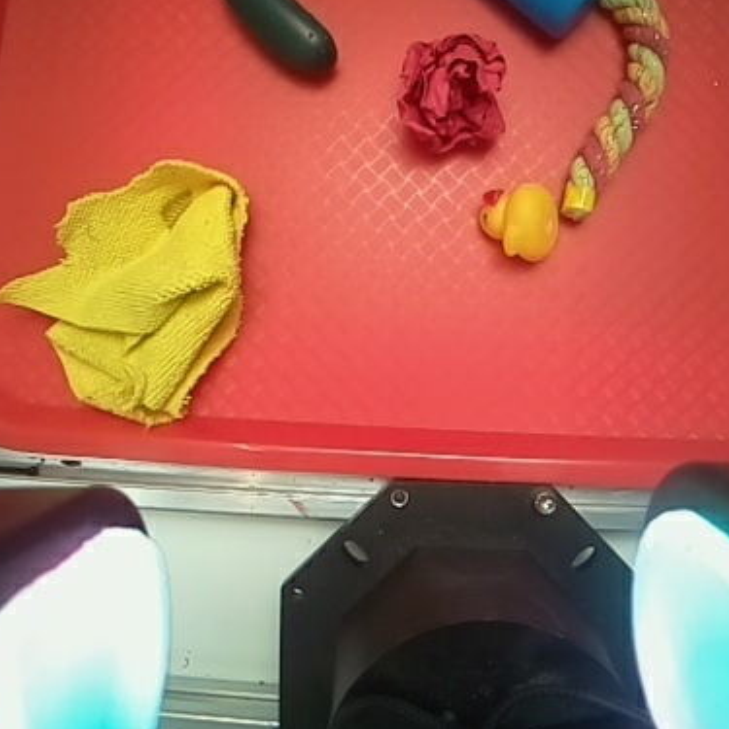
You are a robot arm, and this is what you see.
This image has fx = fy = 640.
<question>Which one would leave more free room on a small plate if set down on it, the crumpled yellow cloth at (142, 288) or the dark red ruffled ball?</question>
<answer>the dark red ruffled ball</answer>
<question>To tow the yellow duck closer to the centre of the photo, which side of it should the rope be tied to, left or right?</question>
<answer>left</answer>
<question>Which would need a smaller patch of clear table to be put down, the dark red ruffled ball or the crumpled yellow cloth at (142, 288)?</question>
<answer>the dark red ruffled ball</answer>
